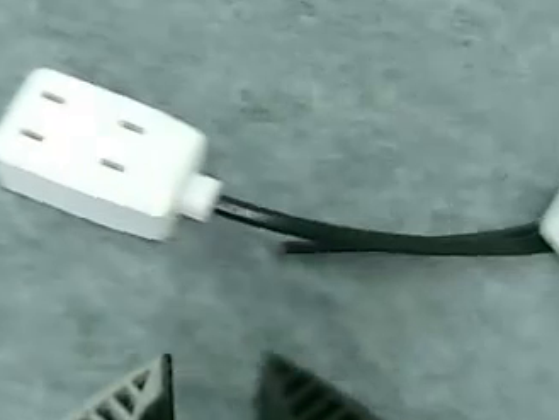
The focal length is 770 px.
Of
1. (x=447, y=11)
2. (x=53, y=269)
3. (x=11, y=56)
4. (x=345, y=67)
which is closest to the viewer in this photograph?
(x=53, y=269)

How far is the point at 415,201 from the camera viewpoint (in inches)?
9.09

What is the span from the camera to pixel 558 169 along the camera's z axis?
0.248 metres

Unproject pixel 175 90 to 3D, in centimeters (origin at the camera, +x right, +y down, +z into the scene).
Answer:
(-3.1, -3.6, 23.2)

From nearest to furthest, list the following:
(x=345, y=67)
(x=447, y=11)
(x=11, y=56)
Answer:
(x=11, y=56), (x=345, y=67), (x=447, y=11)

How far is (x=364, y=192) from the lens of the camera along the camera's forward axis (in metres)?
0.229

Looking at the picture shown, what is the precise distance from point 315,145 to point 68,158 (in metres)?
0.077

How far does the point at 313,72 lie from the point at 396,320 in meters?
0.086

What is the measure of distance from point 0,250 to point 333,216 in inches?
3.62

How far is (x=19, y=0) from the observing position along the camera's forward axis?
23.7cm

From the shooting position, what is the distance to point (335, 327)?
0.205m

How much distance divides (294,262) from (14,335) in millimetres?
76

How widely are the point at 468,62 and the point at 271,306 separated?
0.116 m

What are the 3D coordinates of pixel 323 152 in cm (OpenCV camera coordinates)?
(1.3, -1.7, 23.3)

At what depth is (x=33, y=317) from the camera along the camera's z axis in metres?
0.189

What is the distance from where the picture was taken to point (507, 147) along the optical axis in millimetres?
249

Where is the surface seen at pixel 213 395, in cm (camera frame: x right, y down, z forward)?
(-1.7, 4.6, 18.9)

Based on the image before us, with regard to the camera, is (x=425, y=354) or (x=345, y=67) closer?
(x=425, y=354)

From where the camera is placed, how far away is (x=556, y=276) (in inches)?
8.97

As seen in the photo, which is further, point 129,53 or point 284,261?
point 129,53

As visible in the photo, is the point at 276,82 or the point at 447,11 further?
the point at 447,11

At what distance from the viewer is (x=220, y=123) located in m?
0.230

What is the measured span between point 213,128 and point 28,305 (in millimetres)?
75
